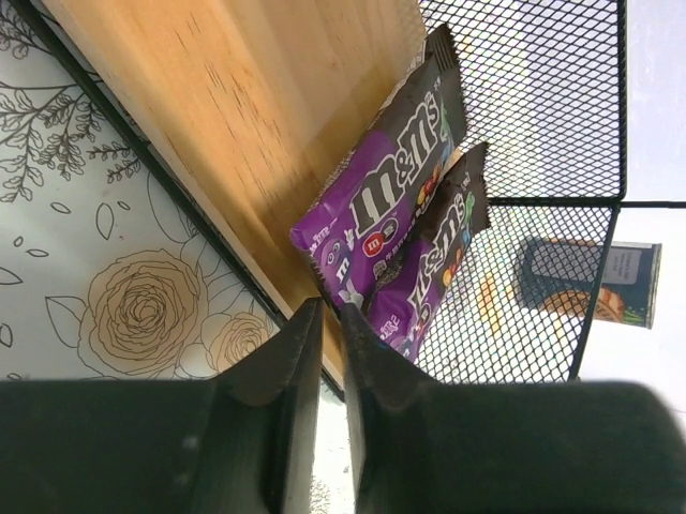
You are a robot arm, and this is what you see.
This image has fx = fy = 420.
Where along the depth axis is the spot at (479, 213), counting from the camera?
about 9.4in
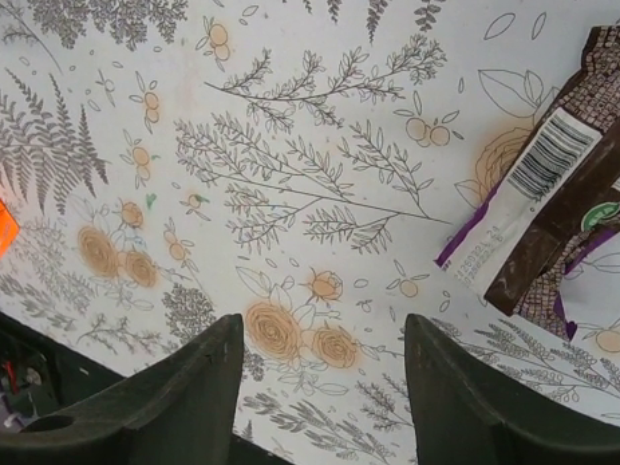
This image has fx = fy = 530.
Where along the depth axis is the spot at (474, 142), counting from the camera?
about 8.2in
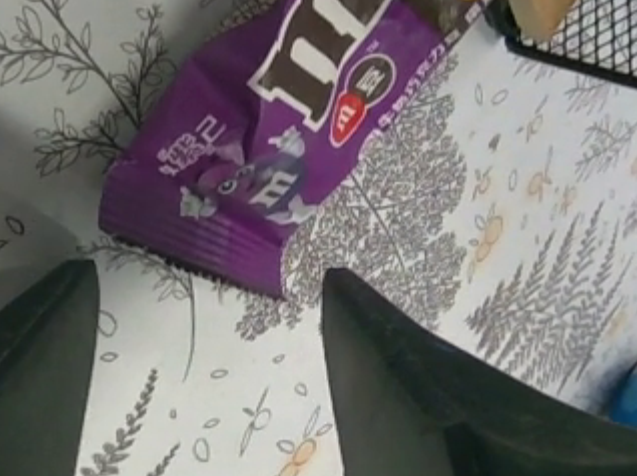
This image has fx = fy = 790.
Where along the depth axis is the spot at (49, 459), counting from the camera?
about 4.2in
